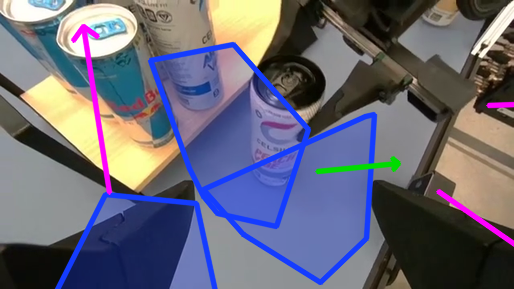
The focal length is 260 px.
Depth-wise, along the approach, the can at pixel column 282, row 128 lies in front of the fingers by 8.9 cm.
